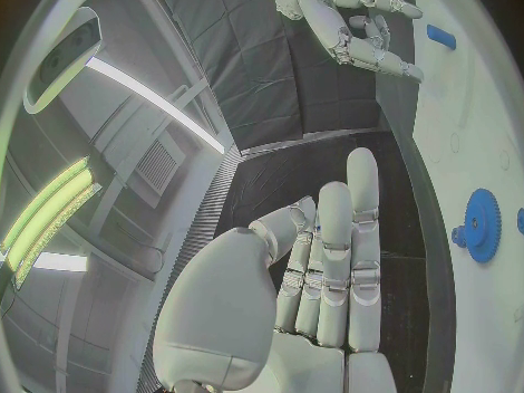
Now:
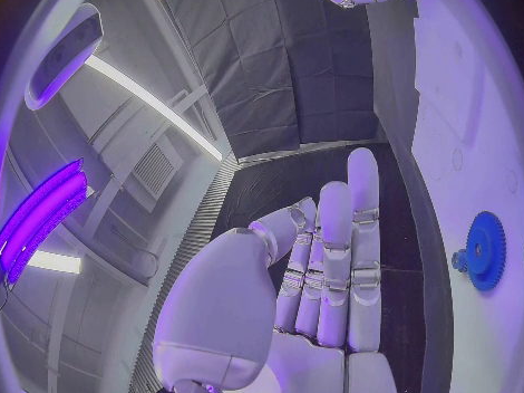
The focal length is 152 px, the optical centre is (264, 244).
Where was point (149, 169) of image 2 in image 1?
[152, 165]
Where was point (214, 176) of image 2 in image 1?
[217, 170]
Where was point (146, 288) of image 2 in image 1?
[153, 283]
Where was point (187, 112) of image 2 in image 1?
[188, 106]
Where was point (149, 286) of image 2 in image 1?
[156, 281]
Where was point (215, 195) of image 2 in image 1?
[219, 188]
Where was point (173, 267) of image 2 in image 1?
[179, 261]
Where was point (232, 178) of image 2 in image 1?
[235, 170]
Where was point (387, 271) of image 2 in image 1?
[390, 259]
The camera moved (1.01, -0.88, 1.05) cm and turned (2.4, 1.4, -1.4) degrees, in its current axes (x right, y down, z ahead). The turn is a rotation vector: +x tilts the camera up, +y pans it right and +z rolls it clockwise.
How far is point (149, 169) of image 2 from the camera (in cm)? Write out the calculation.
Same point in image 1: (152, 165)
Lens distortion: too large to triangulate
Estimated depth ≈ 137.7 cm
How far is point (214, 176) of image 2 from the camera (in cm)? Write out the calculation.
Same point in image 1: (217, 170)
Lens distortion: too large to triangulate
Estimated depth ≈ 153.9 cm
